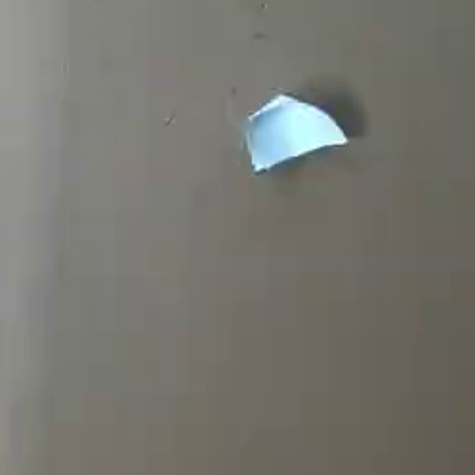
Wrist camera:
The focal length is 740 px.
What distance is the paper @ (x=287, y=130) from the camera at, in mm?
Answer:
538
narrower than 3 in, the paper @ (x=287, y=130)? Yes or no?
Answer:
yes
